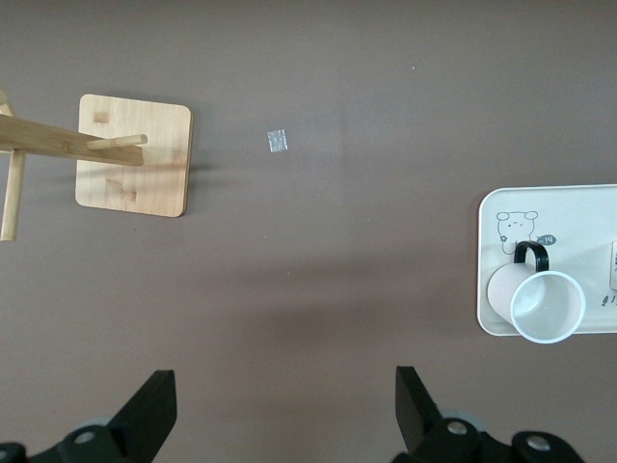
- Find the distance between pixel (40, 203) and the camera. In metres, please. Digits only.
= 0.56
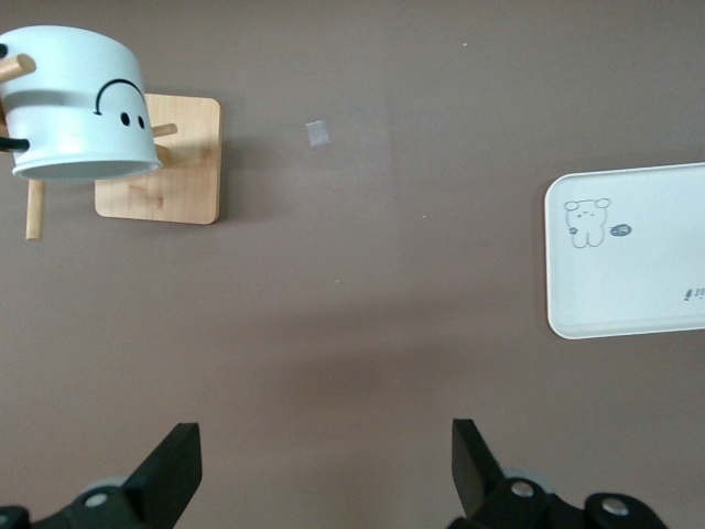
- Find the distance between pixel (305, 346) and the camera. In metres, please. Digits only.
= 0.58
